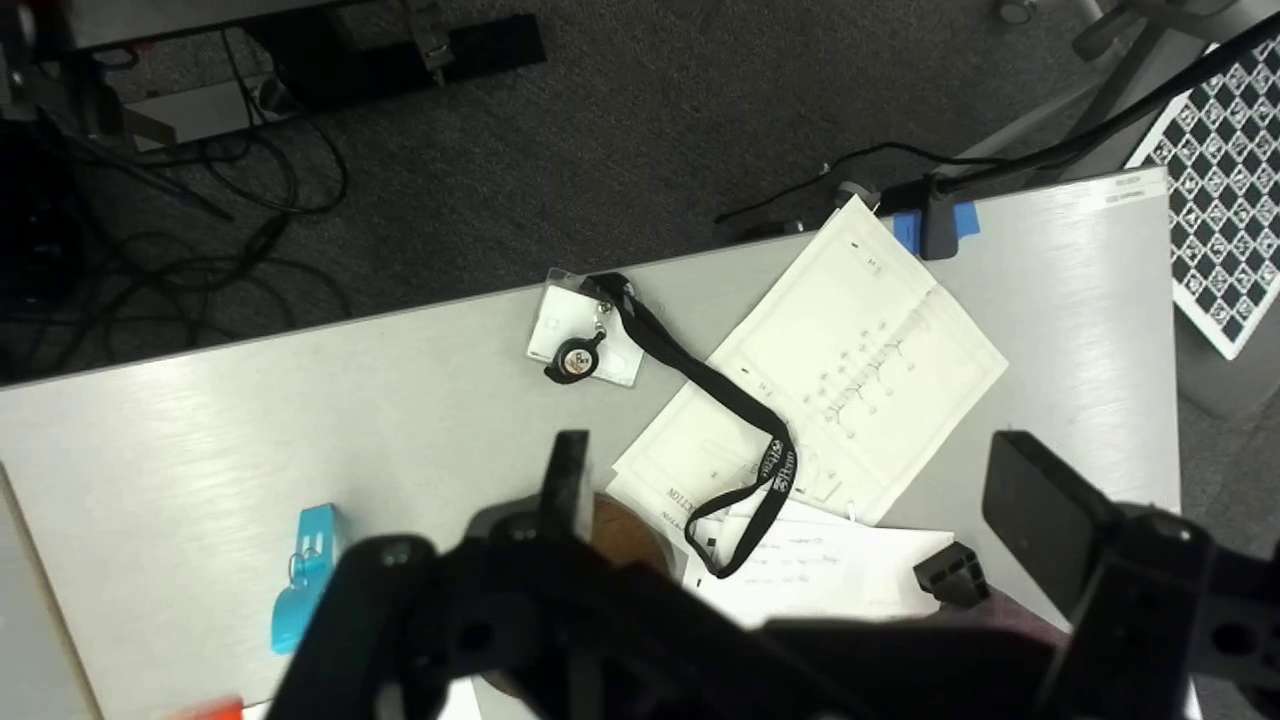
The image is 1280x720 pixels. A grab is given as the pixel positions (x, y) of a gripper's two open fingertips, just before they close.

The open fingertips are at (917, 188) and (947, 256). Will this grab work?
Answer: No

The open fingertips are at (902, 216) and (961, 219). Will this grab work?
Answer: Yes

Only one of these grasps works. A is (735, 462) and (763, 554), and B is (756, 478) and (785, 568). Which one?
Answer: A

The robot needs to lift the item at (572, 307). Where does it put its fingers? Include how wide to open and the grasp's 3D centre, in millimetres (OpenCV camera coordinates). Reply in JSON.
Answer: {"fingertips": [[685, 396], [730, 360]], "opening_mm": 45, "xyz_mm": [51, 13, 570]}

